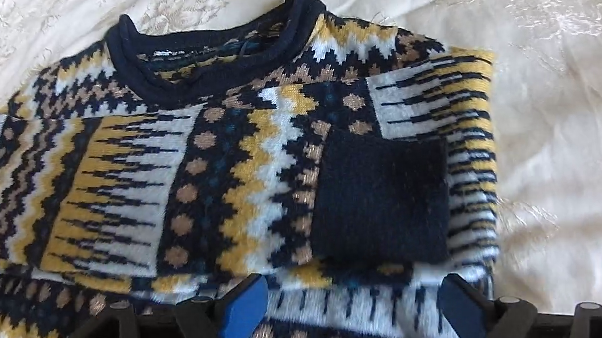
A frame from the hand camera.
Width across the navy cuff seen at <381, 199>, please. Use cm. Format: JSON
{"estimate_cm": 6.6}

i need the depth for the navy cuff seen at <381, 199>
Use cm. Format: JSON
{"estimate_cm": 18.6}

